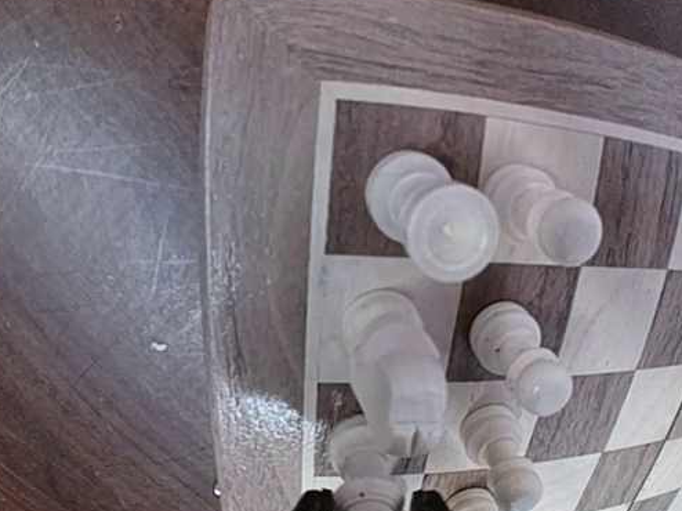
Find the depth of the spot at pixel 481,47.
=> Approximately 83 mm.
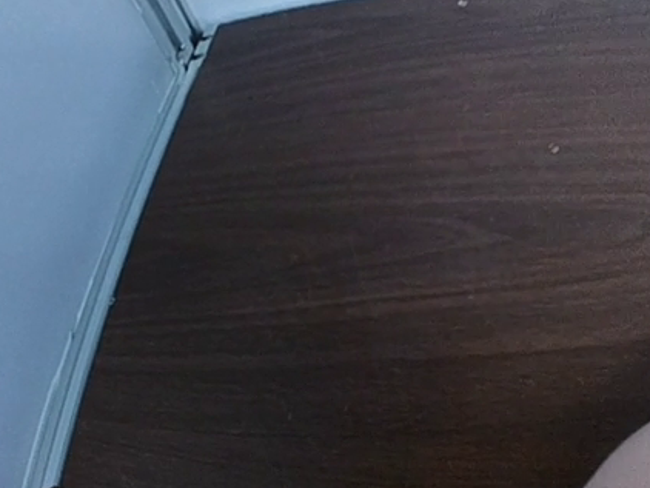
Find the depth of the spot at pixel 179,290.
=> Approximately 255 mm.
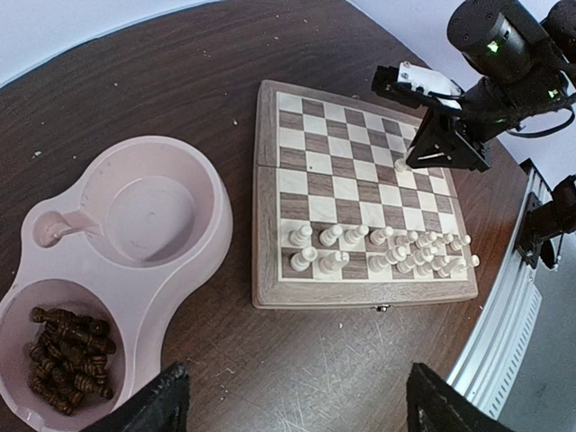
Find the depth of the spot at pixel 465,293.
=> Approximately 337 mm.
